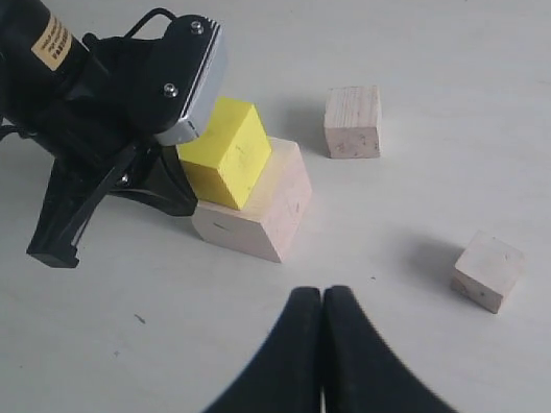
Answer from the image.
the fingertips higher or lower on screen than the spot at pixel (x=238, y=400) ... higher
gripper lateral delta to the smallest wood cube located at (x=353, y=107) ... 3.8 centimetres to the right
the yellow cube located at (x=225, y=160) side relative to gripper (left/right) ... left
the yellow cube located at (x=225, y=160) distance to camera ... 35.9 centimetres
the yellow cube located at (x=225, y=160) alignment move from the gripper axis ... 6.1 centimetres to the left; 3.7 centimetres down
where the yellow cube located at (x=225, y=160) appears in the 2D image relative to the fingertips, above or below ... above
